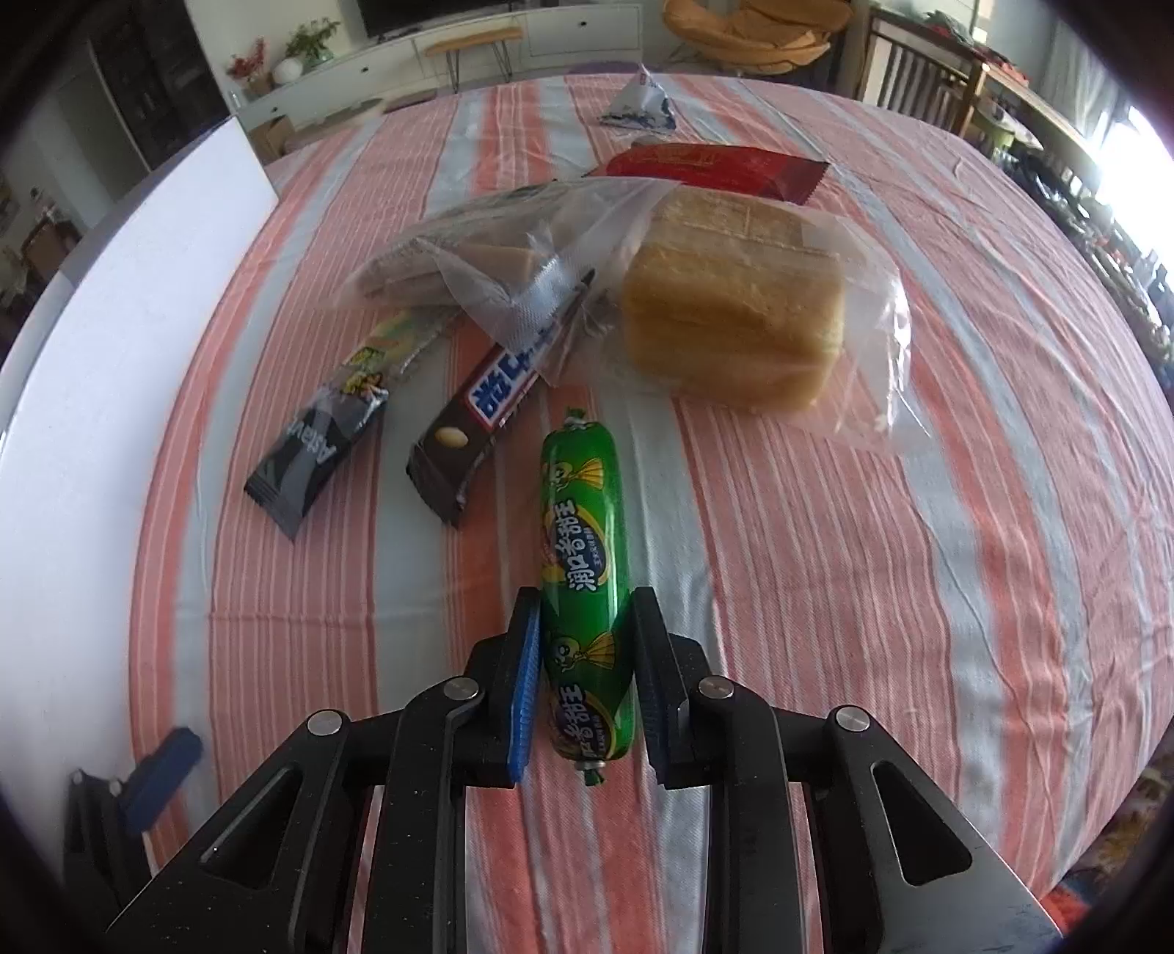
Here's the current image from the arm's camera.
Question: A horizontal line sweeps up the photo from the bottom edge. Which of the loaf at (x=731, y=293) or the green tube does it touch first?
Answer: The green tube

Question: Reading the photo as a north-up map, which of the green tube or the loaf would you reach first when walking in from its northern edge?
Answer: The loaf

